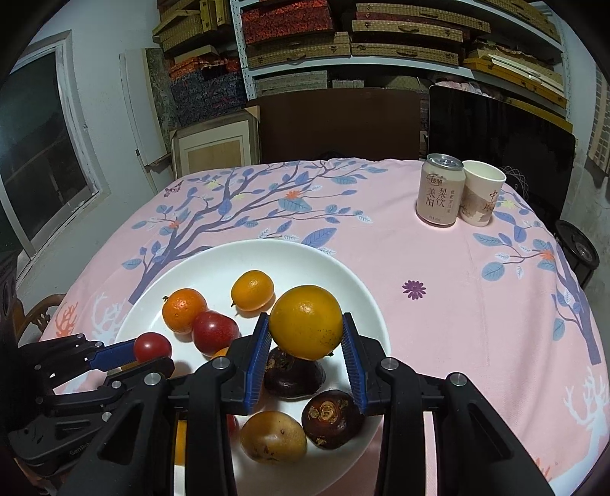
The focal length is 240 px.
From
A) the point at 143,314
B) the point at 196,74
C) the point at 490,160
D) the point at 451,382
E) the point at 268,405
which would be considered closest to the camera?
the point at 451,382

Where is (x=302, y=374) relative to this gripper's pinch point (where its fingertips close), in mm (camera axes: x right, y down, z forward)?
(-4, 41, 18)

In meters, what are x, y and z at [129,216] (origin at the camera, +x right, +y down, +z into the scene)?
(-1.060, -0.261, 1.093)

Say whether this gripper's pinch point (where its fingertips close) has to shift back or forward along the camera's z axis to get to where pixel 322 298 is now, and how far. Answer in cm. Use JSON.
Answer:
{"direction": "back", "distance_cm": 2.2}

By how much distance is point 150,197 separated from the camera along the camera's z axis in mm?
1218

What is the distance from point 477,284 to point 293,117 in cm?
114.6

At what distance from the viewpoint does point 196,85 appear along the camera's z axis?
3.456 ft

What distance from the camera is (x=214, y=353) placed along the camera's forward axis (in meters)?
0.169

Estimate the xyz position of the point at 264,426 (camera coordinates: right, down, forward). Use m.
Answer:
(-0.025, 0.097, 0.110)

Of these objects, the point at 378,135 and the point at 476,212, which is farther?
the point at 378,135

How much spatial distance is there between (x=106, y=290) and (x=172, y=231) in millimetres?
160

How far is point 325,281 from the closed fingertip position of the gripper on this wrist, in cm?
8.9

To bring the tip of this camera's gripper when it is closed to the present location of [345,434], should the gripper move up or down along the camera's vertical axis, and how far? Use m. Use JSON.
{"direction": "down", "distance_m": 0.067}

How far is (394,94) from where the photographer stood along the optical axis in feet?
2.785

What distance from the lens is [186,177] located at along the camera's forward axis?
559 mm

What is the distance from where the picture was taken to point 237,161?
117.6 cm

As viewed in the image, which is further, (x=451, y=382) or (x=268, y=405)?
(x=268, y=405)

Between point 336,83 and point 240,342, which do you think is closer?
point 240,342

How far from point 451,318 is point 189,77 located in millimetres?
1720

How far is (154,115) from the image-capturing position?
1050 millimetres

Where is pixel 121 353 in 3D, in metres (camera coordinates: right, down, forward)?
(-0.140, 0.070, 0.126)

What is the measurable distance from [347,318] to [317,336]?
2.0 cm

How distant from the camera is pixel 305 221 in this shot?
328mm

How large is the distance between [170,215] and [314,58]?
1.026m

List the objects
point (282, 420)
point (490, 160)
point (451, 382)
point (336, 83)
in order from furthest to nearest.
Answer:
point (336, 83), point (490, 160), point (282, 420), point (451, 382)

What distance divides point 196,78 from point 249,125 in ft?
1.923

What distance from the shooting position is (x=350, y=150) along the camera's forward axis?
1074 millimetres
